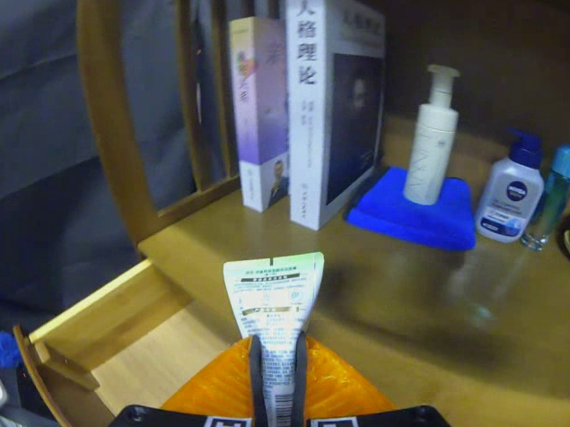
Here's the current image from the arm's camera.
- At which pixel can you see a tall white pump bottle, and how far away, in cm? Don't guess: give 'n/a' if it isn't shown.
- (432, 141), 26.9 cm
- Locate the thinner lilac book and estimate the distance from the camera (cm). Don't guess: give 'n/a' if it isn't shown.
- (260, 113), 26.8 cm
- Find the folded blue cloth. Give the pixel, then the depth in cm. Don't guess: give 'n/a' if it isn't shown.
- (412, 218), 27.7 cm
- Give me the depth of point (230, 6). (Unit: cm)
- about 24.3 cm
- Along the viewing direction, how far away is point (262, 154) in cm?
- about 29.4 cm
